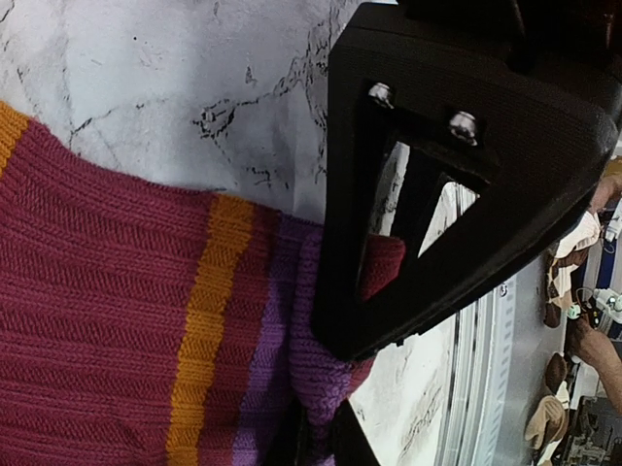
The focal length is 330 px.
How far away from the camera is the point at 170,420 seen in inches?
2.65

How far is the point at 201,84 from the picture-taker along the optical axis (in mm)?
80

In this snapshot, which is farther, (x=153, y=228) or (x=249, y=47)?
(x=249, y=47)

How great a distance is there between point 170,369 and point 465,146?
8.3 centimetres

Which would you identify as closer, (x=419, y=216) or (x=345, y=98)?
(x=345, y=98)

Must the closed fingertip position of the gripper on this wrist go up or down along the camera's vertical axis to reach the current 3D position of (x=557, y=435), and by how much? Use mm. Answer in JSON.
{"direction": "down", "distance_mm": 278}

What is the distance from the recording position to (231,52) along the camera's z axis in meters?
0.085

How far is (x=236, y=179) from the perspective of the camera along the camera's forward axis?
87 millimetres

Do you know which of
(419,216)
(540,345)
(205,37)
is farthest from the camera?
(540,345)

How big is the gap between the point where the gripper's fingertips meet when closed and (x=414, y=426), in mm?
78

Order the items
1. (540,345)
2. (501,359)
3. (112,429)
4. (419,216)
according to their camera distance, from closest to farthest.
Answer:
(112,429) < (419,216) < (501,359) < (540,345)

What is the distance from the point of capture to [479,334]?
0.631 feet

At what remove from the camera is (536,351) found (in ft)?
1.016

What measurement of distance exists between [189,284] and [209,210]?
0.019m

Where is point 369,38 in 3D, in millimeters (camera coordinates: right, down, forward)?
(12, -45, 64)

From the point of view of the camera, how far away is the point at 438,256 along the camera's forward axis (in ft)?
0.199

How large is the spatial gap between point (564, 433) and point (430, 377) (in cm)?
54.9

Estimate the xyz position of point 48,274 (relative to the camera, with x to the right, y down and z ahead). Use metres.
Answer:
(-0.054, 0.007, 0.051)

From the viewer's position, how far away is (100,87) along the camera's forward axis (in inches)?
2.45

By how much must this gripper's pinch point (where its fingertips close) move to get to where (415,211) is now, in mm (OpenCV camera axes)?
(34, -63, 19)

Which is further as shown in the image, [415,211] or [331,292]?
[415,211]

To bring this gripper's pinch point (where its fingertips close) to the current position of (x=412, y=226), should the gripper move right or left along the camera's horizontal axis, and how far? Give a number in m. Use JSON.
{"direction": "right", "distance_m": 0.032}

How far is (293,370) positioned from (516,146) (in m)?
0.076

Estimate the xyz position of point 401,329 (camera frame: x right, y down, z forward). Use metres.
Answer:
(0.019, 0.020, 0.071)

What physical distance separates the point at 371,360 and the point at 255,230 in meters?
0.054

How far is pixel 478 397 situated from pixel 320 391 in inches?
6.99

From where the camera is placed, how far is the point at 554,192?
0.136ft
